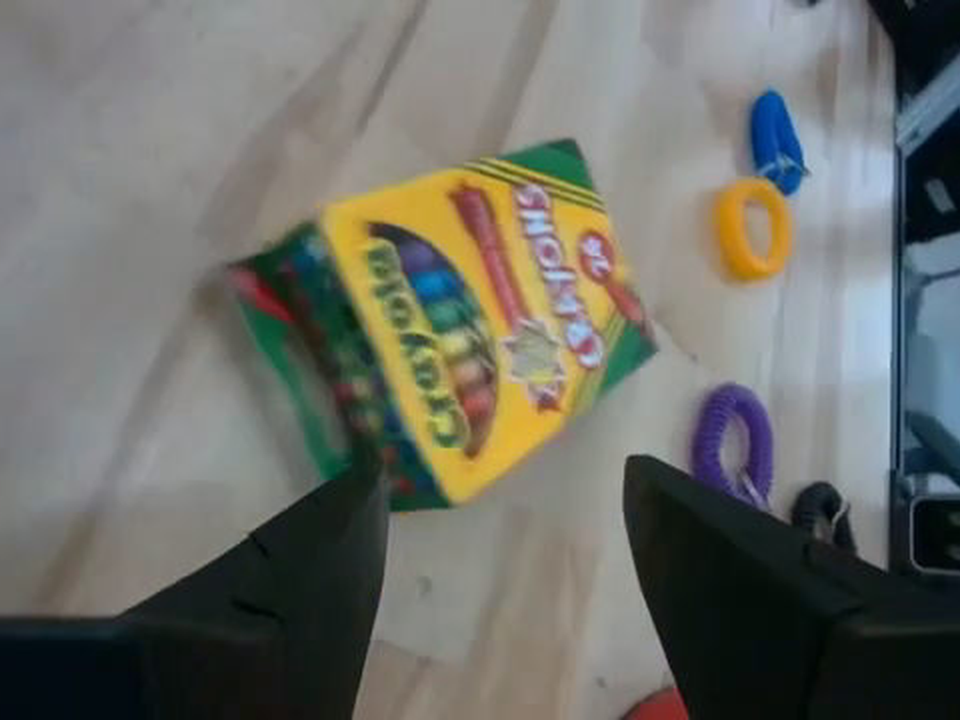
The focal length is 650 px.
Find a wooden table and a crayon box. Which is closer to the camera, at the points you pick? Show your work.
Wooden table: at (31, 223), depth ≈ 11.9 cm
Crayon box: at (449, 331), depth ≈ 15.4 cm
Compare the depths: 11.9 < 15.4
Answer: wooden table
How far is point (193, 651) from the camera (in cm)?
4.1
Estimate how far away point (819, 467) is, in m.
0.314
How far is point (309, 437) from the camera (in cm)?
14.7
